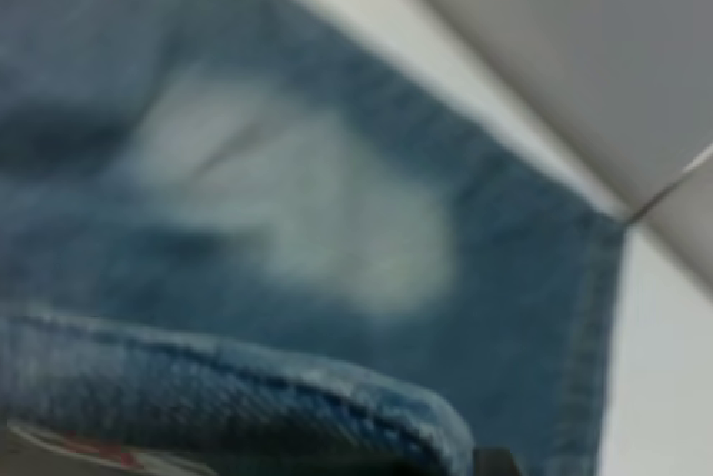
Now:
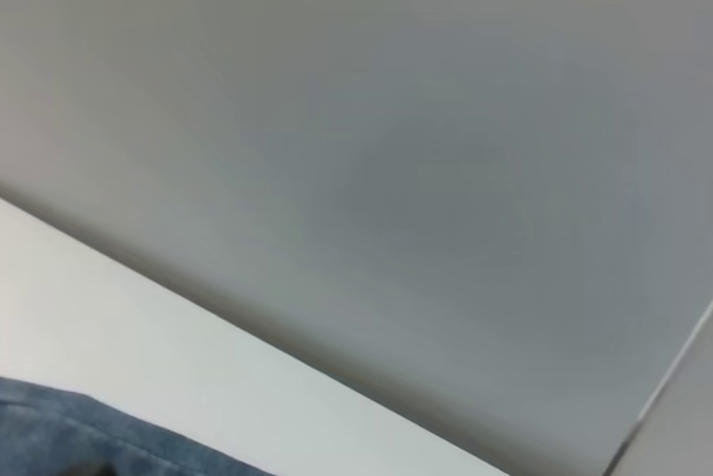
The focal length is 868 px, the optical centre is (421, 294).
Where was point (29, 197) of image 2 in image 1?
out of view
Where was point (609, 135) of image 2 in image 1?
out of view
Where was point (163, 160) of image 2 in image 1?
out of view
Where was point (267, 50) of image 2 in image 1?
out of view
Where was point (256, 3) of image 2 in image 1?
out of view
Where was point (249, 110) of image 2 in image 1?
out of view
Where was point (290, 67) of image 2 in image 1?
out of view
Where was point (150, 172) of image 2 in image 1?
out of view
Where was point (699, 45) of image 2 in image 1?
out of view
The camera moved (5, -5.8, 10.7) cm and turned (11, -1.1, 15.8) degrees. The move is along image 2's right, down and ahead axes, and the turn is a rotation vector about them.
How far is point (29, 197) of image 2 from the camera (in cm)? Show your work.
In image 1: out of view, so can't triangulate
Depth: about 44.1 cm
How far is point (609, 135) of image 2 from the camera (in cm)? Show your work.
In image 1: out of view, so can't triangulate
Depth: about 28.8 cm
